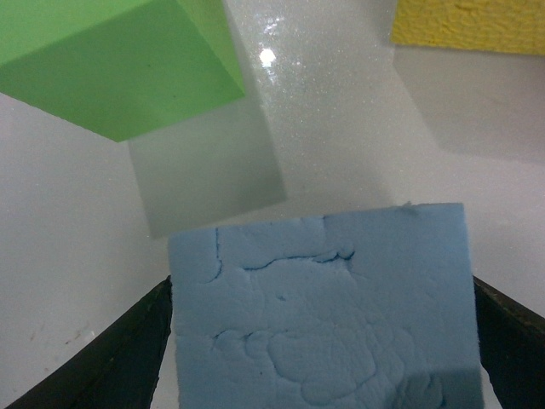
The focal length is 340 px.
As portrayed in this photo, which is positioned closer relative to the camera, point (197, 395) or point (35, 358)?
point (197, 395)

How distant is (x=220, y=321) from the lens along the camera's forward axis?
74 millimetres

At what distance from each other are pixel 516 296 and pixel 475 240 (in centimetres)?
2.4

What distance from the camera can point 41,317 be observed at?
0.531 ft

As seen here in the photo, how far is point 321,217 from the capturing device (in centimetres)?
7.4

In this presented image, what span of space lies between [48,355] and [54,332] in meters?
0.01

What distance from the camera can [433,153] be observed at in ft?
0.44

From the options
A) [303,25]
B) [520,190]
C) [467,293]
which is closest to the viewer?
[467,293]

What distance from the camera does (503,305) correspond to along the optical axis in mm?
82

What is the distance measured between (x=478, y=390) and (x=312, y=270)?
0.134 ft

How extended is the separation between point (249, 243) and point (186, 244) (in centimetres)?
1.5

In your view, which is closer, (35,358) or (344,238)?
(344,238)

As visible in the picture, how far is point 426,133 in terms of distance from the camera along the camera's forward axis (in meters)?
0.13

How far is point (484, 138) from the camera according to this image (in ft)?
0.43

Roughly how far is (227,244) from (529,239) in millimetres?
115

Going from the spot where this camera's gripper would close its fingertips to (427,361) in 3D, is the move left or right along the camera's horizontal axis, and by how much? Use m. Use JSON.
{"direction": "right", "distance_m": 0.024}

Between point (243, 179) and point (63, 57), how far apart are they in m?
0.08

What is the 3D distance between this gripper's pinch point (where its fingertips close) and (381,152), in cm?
6.9

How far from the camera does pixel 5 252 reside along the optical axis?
16.9cm

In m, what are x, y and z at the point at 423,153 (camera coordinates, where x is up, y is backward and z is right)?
(0.022, -0.134, 0.060)

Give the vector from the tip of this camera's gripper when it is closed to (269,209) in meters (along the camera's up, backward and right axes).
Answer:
(0.022, -0.044, -0.009)

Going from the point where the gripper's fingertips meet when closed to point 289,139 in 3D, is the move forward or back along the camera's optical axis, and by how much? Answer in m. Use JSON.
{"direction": "forward", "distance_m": 0.045}

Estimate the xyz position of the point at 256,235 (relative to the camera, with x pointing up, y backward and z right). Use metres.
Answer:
(-0.006, -0.075, -0.004)

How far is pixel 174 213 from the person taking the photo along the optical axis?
0.15 metres

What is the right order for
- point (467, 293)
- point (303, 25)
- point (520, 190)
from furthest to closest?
1. point (303, 25)
2. point (520, 190)
3. point (467, 293)

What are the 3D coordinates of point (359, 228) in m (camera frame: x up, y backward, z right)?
(-0.004, -0.073, 0.019)
